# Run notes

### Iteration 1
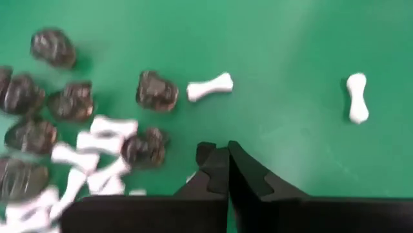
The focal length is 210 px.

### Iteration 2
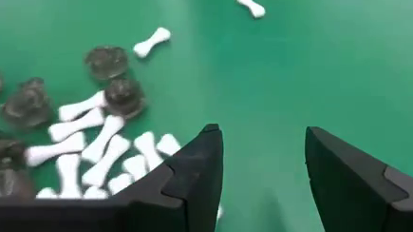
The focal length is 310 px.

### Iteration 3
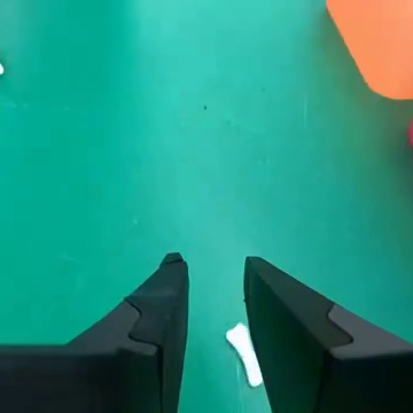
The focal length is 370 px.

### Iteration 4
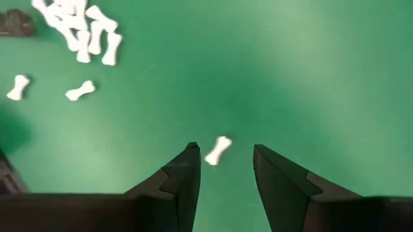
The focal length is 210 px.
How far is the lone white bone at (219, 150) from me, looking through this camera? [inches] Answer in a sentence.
The camera's distance to the lone white bone at (219, 150) comes out to 7.2 inches.
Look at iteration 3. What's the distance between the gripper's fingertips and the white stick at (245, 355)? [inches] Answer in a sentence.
The separation between the fingertips and the white stick at (245, 355) measures 3.1 inches.
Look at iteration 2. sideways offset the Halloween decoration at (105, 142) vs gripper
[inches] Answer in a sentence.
The left/right gap between the gripper fingers and the Halloween decoration at (105, 142) measures 2.9 inches left.
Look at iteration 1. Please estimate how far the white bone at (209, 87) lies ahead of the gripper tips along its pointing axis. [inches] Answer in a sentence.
Along where the gripper points, the separation between its tips and the white bone at (209, 87) is 0.4 inches.
